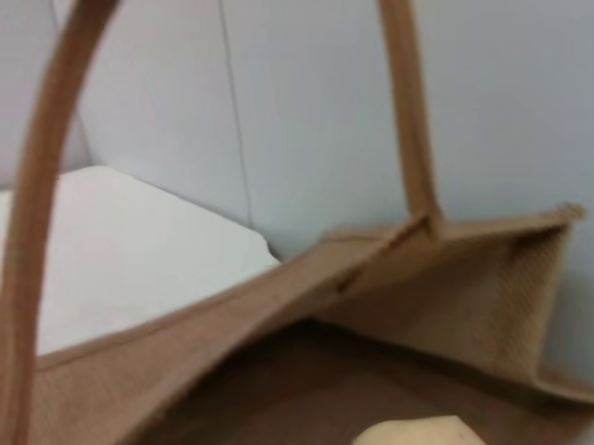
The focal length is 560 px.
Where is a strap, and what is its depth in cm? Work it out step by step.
Location: (399, 31)
Endpoints: (396, 112), (425, 108)
Span in pixels = sqrt((425 - 396)**2 + (112 - 108)**2) = 29 px
Real span ~ 2.0 cm
Distance = focal length * real span / span in pixels = 560 * 2.0 / 29 = 38.6 cm
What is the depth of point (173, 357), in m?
0.377
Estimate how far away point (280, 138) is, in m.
0.488
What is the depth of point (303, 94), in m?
0.445
